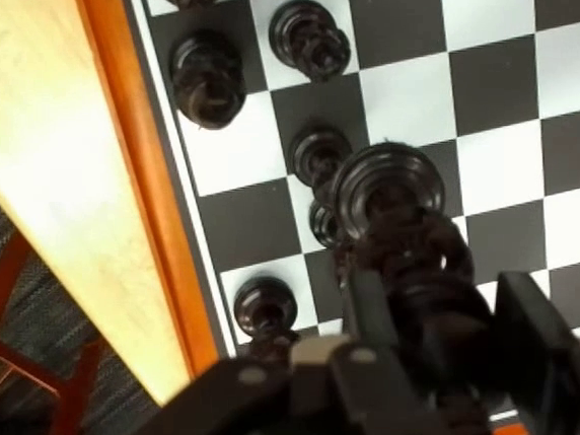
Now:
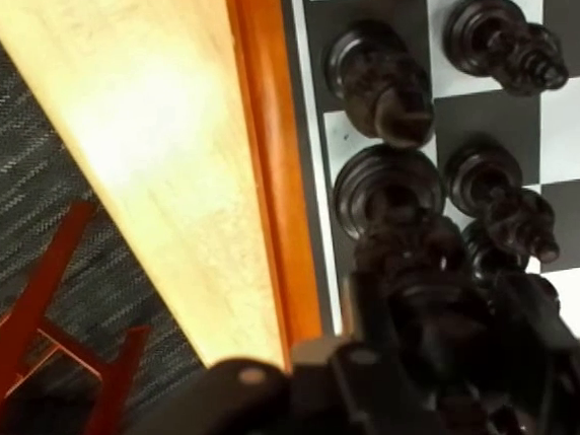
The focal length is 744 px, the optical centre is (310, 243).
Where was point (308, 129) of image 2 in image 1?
[166, 125]
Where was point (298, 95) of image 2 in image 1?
[153, 97]
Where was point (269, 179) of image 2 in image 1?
[140, 172]
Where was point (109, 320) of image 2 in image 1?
[63, 339]
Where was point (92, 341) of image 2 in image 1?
[49, 360]
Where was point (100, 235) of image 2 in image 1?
hidden
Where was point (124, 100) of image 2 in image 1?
[6, 113]
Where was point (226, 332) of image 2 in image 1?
[123, 310]
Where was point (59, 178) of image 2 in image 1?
hidden
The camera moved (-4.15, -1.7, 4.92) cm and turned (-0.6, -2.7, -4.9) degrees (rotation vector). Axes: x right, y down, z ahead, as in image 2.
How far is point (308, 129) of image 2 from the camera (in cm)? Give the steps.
In image 1: (166, 125)
Lens distortion: small
Corrected for the turn = (166, 125) rotated by (0.6, 2.7, 4.9) degrees = (213, 108)
Parallax in x = 213 - 308 = -95 px
Pixels from centre = 213 - 310 = -97 px
Depth = (focal length * move right - pixels from centre * move ahead) / parallax = (744 * (-4.15) - (-97) * 4.92) / (-95) = (-3087.6 - (-477.24)) / (-95) = -2610.36 / (-95) = 27.5 cm
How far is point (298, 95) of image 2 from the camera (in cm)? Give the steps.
In image 1: (153, 97)
Lens distortion: small
Corrected for the turn = (153, 97) rotated by (0.6, 2.7, 4.9) degrees = (202, 79)
Parallax in x = 202 - 298 = -96 px
Pixels from centre = 202 - 310 = -108 px
Depth = (focal length * move right - pixels from centre * move ahead) / parallax = (744 * (-4.15) - (-108) * 4.92) / (-96) = (-3087.6 - (-531.36)) / (-96) = -2556.24 / (-96) = 26.6 cm
